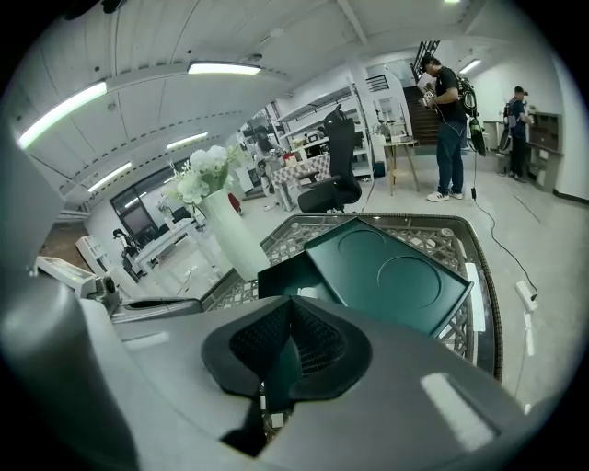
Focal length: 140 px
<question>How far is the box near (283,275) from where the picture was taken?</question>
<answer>29.8 cm.</answer>
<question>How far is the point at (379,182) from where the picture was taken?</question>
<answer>230.3 cm.</answer>
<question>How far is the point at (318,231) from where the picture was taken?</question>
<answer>46.7 cm.</answer>
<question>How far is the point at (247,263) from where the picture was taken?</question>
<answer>32.3 cm.</answer>
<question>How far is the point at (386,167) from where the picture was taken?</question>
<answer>257.9 cm.</answer>
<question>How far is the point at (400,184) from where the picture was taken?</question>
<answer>194.3 cm.</answer>
